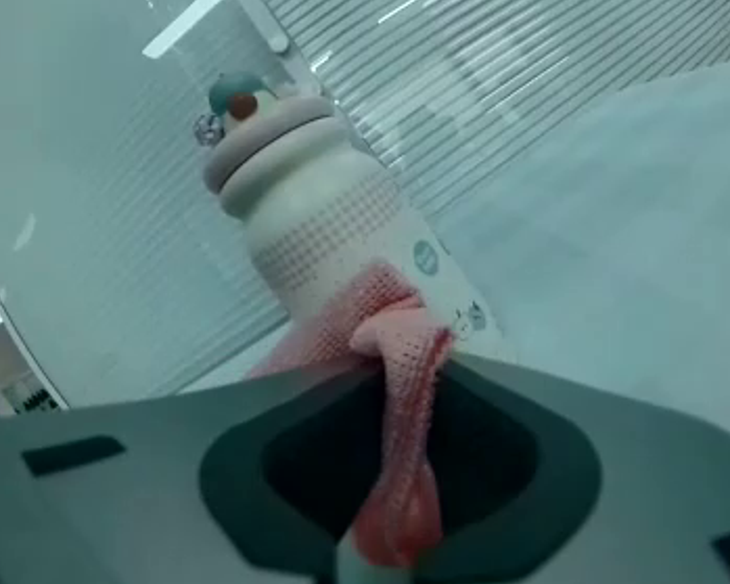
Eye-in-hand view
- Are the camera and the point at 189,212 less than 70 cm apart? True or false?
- True.
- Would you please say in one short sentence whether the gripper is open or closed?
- The gripper appears to be closed on a pink textured material.
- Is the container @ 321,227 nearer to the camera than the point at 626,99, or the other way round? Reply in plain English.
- From the camera's viewpoint, the closer of the point at 626,99 and the container @ 321,227 is the container @ 321,227.
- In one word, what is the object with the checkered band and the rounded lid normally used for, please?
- Drinking
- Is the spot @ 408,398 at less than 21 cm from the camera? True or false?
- True.
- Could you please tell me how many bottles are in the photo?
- Just one
